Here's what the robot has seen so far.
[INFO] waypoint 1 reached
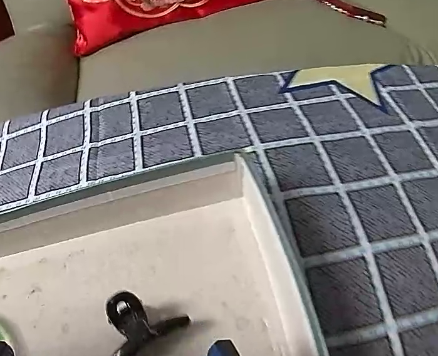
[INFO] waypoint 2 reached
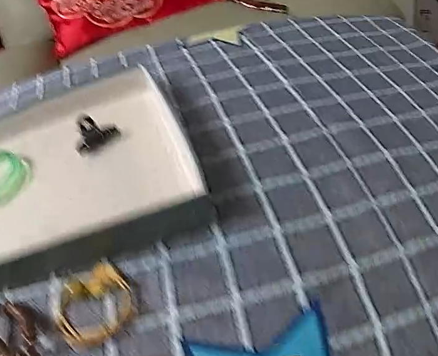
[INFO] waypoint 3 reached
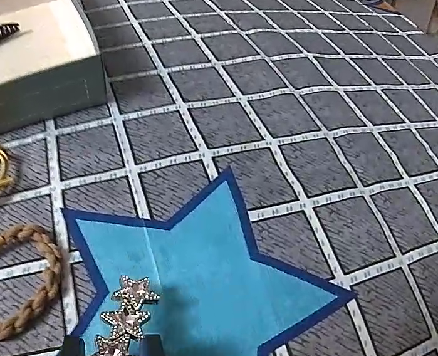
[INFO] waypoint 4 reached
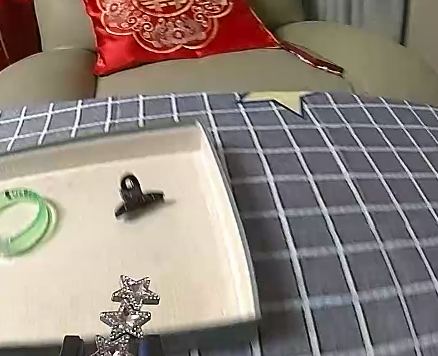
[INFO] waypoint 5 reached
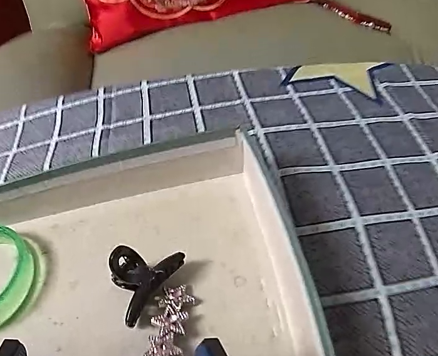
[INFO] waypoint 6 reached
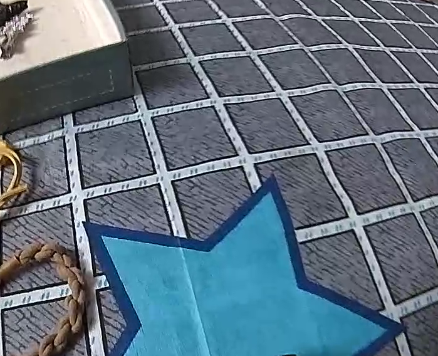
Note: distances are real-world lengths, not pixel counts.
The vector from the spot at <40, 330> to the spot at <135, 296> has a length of 4 cm.
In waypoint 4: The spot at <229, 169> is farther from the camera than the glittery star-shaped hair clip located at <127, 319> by 23 cm.
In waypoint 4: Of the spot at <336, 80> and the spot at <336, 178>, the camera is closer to the spot at <336, 178>.
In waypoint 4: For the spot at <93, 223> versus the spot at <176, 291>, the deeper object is the spot at <93, 223>.
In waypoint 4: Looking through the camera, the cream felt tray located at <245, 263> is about 24 cm away.
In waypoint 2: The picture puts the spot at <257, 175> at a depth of 30 cm.
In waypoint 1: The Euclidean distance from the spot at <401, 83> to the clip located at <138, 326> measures 28 cm.
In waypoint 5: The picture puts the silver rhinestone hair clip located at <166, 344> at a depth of 16 cm.
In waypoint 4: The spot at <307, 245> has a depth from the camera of 29 cm.
